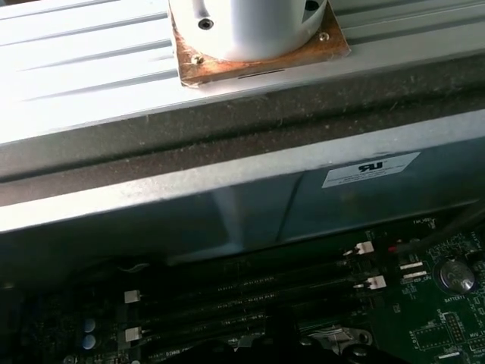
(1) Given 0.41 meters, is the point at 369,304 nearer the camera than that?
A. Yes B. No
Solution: A. Yes
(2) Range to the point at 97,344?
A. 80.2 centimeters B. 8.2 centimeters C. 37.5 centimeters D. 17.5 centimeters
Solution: D. 17.5 centimeters
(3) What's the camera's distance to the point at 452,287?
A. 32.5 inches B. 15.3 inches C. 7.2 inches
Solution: C. 7.2 inches
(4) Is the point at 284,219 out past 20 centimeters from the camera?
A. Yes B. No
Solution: B. No
